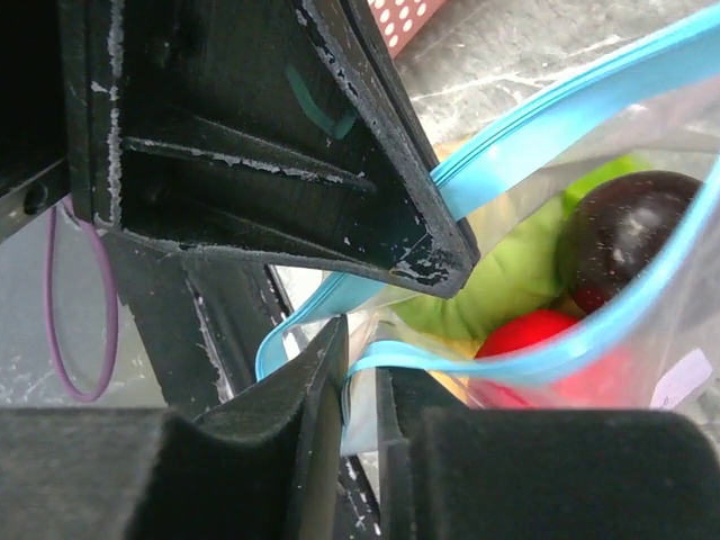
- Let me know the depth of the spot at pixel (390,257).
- 12 cm
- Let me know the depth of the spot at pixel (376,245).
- 11 cm
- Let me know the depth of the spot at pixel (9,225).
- 9 cm
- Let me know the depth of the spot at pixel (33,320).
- 43 cm
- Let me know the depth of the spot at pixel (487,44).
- 35 cm
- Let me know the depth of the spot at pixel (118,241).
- 41 cm
